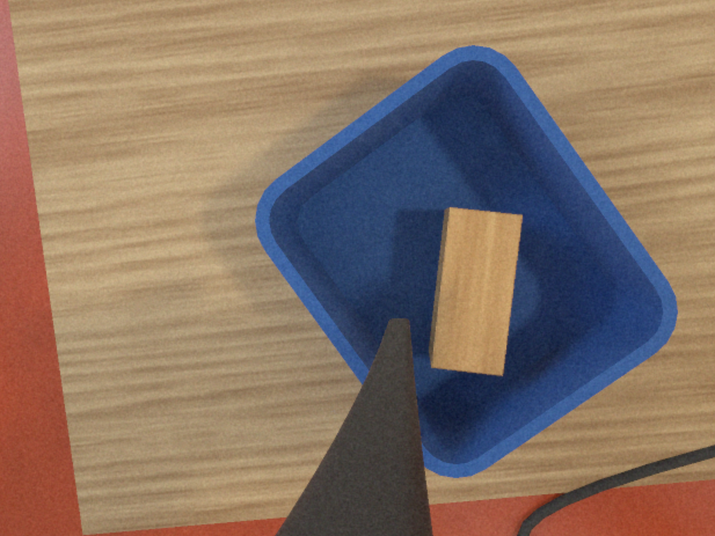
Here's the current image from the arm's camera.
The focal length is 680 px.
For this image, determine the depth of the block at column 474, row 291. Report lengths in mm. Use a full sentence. From where the picture was taken, the block at column 474, row 291 is about 265mm away.
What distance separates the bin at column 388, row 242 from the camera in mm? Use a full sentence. In this image, the depth of the bin at column 388, row 242 is roughly 306mm.
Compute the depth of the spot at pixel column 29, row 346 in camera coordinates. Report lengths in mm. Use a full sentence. From where the picture was taken, the spot at pixel column 29, row 346 is about 327mm away.
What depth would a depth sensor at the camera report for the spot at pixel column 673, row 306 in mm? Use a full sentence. Measured from the camera, the spot at pixel column 673, row 306 is 237mm away.
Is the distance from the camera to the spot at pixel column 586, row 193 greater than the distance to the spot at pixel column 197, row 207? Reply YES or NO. NO
